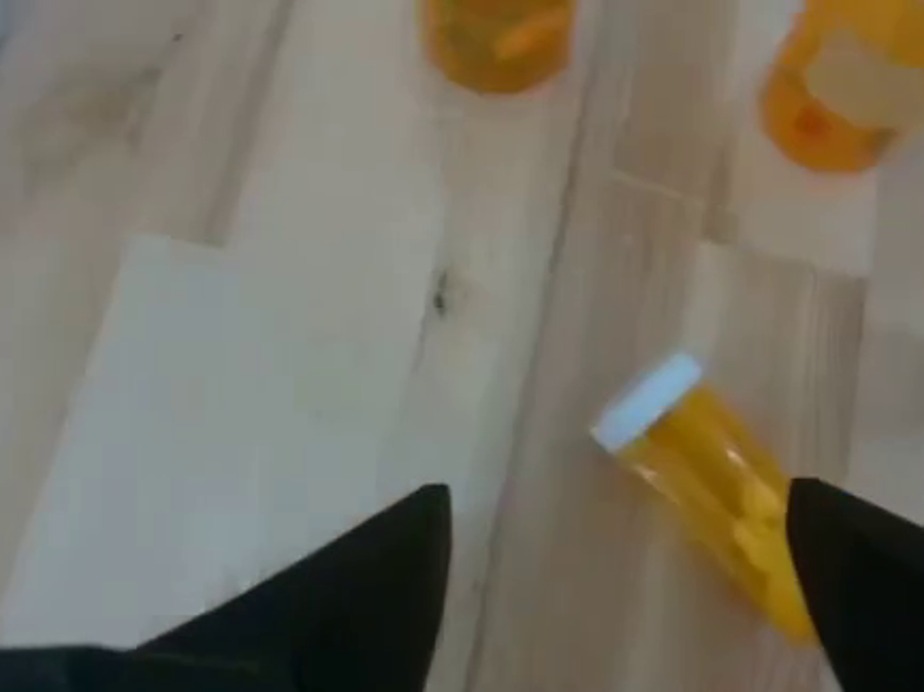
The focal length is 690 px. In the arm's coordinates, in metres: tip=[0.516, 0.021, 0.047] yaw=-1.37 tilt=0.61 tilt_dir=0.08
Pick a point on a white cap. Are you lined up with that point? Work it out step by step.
White cap: pixel (643, 404)
Going straight down, the gripper lands at: (581, 528)
Gap right in the image ≈ 0.013 m
Gap up in the image ≈ 0.027 m
Image right, in the arm's axes = (cos(yaw), sin(yaw)) = (cos(-1.37), sin(-1.37)) = (0.199, -0.980)
Image up, in the arm's axes = (-sin(yaw), cos(yaw)) = (0.980, 0.199)
Move = gap right × image right + gap up × image up = 0.013 × (0.199, -0.980) + 0.027 × (0.980, 0.199) = (0.029, -0.007) m
Goal = tip + move = (0.516, 0.021) + (0.029, -0.007) = (0.545, 0.014) m
Distance to move = √(0.029² + (-0.007)²) = 0.030 m
Lined up (within 0.02 m)? 0.030 ≥ 0.02, so no
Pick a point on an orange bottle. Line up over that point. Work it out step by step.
Orange bottle: pixel (496, 41)
Going straight down, the gripper lands at: (581, 528)
Gap right in the image ≈ -0.022 m
Gap up in the image ≈ 0.109 m
Image right, in the arm's axes = (cos(yaw), sin(yaw)) = (cos(-1.37), sin(-1.37)) = (0.199, -0.980)
Image up, in the arm's axes = (-sin(yaw), cos(yaw)) = (0.980, 0.199)
Move = gap right × image right + gap up × image up = -0.022 × (0.199, -0.980) + 0.109 × (0.980, 0.199) = (0.102, 0.043) m
Goal = tip + move = (0.516, 0.021) + (0.102, 0.043) = (0.618, 0.064) m
Distance to move = √(0.102² + 0.043²) = 0.111 m
Lined up to begin with (within 0.02 m)? 0.111 ≥ 0.02, so no
